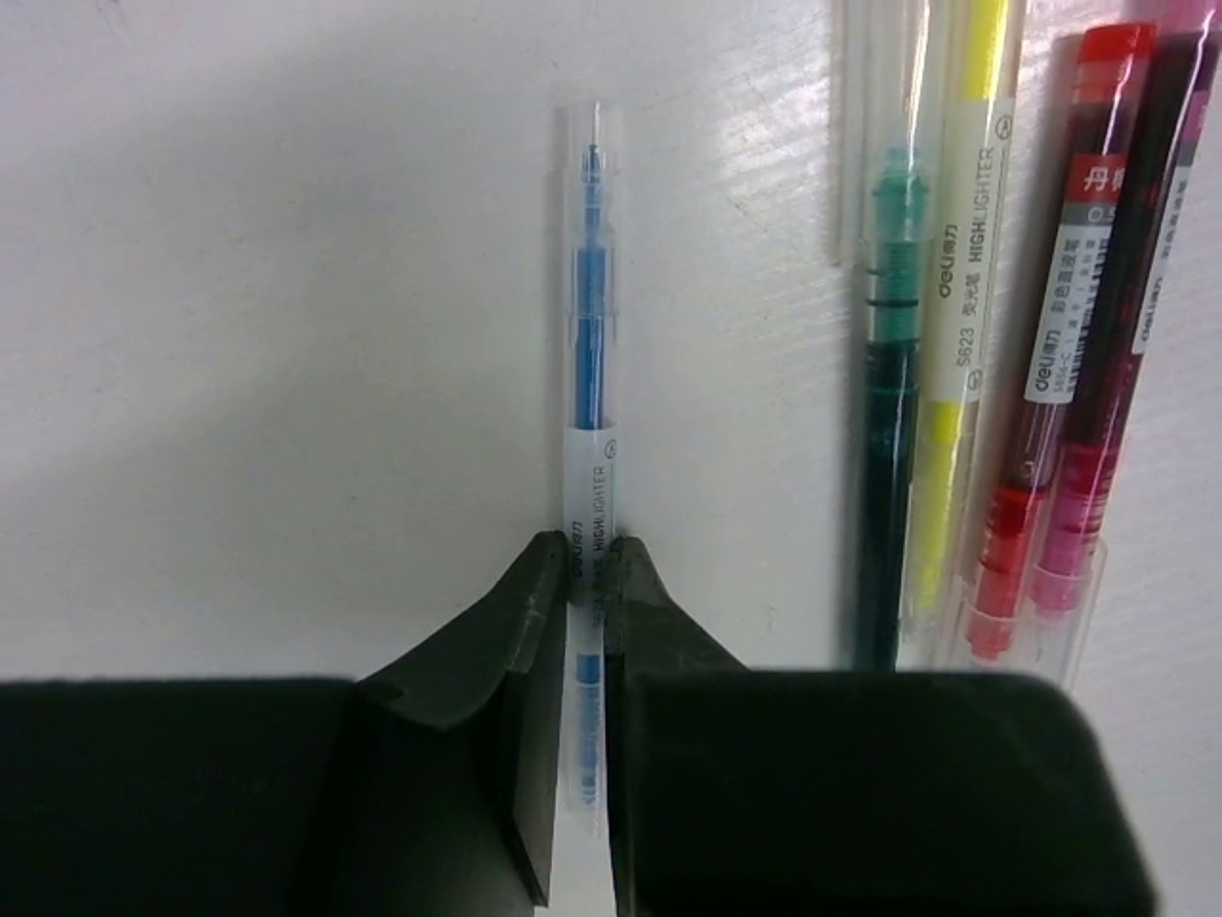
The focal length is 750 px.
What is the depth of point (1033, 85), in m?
0.12
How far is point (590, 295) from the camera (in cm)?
13.1
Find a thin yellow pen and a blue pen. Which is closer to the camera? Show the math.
Thin yellow pen: at (986, 33), depth: about 11.3 cm
Blue pen: at (592, 447), depth: about 14.1 cm
Depths: 11.3 < 14.1
Closer: thin yellow pen
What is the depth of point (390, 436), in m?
0.14
